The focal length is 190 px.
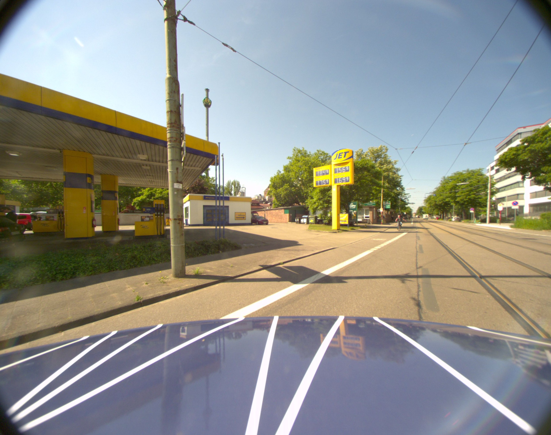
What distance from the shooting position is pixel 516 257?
7.81 m

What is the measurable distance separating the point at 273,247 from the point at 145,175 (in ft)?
41.0

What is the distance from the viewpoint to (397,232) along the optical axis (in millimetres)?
19562

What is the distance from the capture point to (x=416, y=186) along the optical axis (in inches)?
1651

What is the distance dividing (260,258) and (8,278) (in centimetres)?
637

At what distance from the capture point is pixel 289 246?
10.8 metres

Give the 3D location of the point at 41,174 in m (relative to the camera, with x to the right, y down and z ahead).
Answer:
(-18.04, -3.50, 14.83)

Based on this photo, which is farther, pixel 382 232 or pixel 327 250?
pixel 382 232

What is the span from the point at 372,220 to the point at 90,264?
38.7 m

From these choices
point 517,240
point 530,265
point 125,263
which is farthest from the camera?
point 517,240

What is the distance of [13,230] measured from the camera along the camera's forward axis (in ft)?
24.8

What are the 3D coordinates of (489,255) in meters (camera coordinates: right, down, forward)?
(8.94, 1.52, 8.12)

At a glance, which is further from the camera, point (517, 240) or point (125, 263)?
point (517, 240)

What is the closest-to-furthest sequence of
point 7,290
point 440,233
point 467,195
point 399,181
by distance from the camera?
point 7,290 → point 440,233 → point 467,195 → point 399,181

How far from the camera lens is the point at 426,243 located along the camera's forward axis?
12.0m

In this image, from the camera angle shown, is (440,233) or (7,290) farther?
(440,233)

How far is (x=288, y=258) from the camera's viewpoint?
799 cm

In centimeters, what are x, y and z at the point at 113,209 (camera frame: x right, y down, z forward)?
(-1334, -86, 1584)

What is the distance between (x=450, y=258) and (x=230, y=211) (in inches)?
1028

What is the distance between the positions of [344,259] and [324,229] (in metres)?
13.1

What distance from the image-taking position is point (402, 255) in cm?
838

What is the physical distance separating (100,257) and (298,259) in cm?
658

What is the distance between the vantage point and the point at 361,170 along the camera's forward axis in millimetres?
24462
